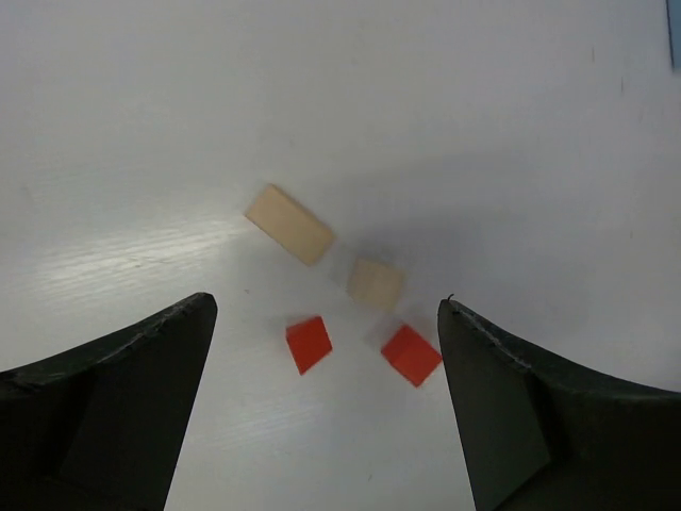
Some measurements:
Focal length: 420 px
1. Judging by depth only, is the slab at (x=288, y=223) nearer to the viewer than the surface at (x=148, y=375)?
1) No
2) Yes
1)
